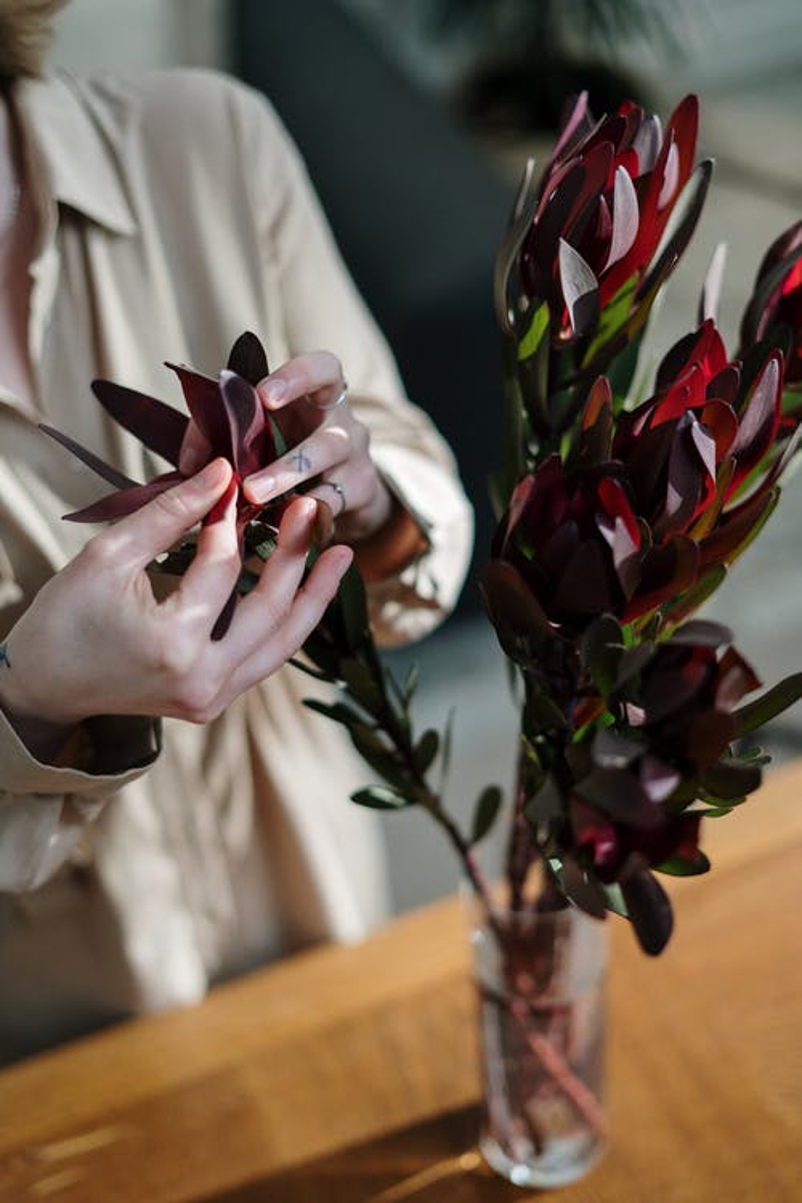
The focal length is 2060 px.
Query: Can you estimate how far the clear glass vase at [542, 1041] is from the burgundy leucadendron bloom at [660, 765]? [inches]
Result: 14.6 inches
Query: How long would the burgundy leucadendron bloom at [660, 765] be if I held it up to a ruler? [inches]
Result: 5.7 inches
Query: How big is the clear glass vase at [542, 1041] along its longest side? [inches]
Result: 6.5 inches
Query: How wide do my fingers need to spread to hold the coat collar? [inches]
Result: 2.7 inches
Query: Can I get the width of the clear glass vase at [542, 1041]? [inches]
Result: 2.9 inches
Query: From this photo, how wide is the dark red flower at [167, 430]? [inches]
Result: 4.9 inches
